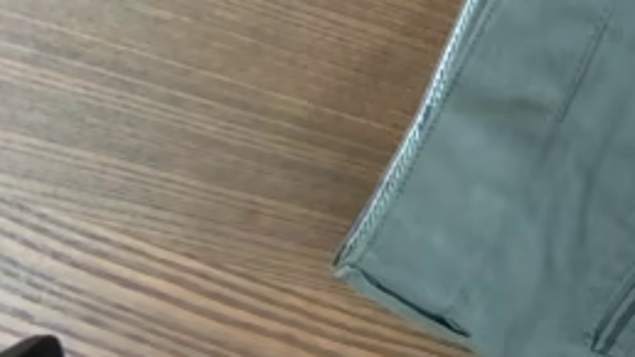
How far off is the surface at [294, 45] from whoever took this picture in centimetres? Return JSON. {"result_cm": 26.6}
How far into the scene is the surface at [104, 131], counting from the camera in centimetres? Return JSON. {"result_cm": 27.4}
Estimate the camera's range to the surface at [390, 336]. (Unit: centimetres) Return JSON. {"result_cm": 29.5}
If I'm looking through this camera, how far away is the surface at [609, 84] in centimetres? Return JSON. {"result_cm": 26.8}
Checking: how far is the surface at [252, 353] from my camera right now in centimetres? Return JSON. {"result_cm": 29.6}
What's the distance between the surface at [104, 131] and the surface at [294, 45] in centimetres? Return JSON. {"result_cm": 6.7}
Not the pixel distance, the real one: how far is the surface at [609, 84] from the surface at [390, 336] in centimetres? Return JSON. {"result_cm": 12.0}
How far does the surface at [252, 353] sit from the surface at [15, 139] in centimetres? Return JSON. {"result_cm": 10.6}
